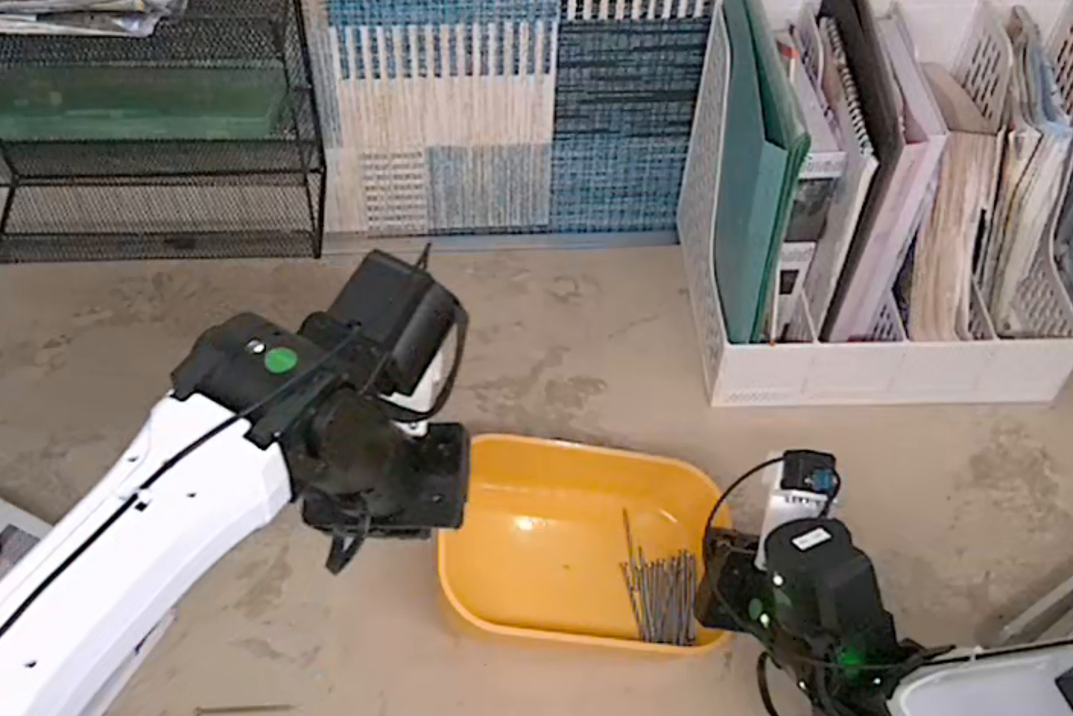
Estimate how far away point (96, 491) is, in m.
0.501
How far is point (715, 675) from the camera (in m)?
0.928
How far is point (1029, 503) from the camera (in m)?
1.027
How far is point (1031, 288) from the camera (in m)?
1.110
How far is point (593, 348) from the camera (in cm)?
113.0
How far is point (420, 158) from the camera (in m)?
1.187
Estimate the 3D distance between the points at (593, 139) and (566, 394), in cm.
26.9
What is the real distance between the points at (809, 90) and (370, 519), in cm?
57.7
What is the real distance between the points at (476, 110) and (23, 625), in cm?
79.0
